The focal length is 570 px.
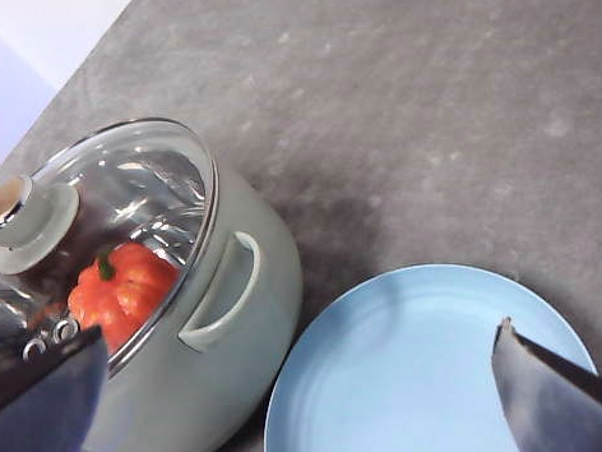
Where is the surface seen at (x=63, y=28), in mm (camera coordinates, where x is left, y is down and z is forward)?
(510, -423, 1243)

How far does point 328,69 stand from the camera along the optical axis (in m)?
0.611

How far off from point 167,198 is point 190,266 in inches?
6.17

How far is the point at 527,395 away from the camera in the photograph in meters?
0.095

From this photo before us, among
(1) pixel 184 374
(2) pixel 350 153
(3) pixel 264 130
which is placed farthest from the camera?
(3) pixel 264 130

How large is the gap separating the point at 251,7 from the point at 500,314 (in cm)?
58.3

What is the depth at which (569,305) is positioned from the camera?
1.149ft

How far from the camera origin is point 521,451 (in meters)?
0.084

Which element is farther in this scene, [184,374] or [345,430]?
[345,430]

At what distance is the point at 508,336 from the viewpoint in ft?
0.348

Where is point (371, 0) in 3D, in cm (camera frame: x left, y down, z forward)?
(-7.9, -25.2, 64.7)

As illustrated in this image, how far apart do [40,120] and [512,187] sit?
0.760 meters

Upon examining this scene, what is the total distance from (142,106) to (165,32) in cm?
16.9

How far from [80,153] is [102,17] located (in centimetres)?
84.1

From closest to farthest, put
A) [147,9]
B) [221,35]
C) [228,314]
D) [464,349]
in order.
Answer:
[228,314] < [464,349] < [221,35] < [147,9]

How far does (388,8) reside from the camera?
0.622 meters

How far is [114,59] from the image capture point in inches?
35.80

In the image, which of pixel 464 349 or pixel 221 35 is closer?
pixel 464 349

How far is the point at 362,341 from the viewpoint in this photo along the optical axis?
15.74 inches

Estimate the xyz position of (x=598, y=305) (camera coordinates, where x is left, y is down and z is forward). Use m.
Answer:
(-0.176, 0.047, 0.342)

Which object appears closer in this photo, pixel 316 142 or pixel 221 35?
pixel 316 142

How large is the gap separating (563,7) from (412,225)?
0.238 metres

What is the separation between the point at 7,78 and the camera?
1346 mm
